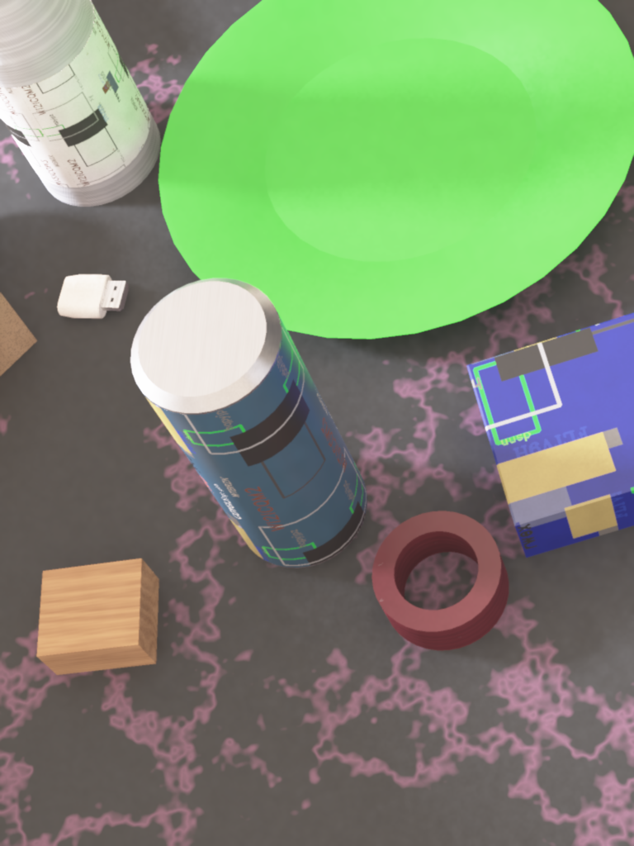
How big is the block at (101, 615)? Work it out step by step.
True size ≈ 4.6 cm
Edge pixels: (38, 623), (156, 610)
Size in the image = sqrt((156 - 38)^2 + (623 - 610)^2) = 119 px
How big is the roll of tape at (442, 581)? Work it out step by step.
True size ≈ 5.2 cm
Edge pixels: (407, 520), (476, 640)
Size in the image = sqrt((476 - 407)^2 + (640 - 520)^2) = 138 px
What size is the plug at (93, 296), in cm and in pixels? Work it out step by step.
True size ≈ 3.1 cm
Edge pixels: (60, 296), (126, 296)
Size in the image = 126 - 60 = 66 px
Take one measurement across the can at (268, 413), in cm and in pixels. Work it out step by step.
True size ≈ 5.2 cm
Edge pixels: (192, 464), (314, 383)
Size in the image = sqrt((314 - 192)^2 + (464 - 383)^2) = 146 px
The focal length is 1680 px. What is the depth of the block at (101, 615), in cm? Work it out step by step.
Distance = focal length * true size / size in the image = 1680 * 4.6 / 119 = 64.9 cm
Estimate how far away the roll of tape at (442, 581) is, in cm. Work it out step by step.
Distance = focal length * true size / size in the image = 1680 * 5.2 / 138 = 63.3 cm
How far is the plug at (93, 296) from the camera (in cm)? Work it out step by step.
Distance = focal length * true size / size in the image = 1680 * 3.1 / 66 = 78.9 cm
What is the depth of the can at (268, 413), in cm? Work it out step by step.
Distance = focal length * true size / size in the image = 1680 * 5.2 / 146 = 59.8 cm
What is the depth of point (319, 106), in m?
0.769
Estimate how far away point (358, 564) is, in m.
0.656
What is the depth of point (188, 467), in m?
0.698
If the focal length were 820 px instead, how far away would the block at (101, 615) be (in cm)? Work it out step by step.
Distance = focal length * true size / size in the image = 820 * 4.6 / 119 = 31.7 cm
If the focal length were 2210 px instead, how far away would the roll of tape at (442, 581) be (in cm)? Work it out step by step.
Distance = focal length * true size / size in the image = 2210 * 5.2 / 138 = 83.3 cm
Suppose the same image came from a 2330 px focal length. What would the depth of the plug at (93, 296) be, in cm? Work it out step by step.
Distance = focal length * true size / size in the image = 2330 * 3.1 / 66 = 109.4 cm
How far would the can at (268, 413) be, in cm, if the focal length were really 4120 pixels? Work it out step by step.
Distance = focal length * true size / size in the image = 4120 * 5.2 / 146 = 146.7 cm
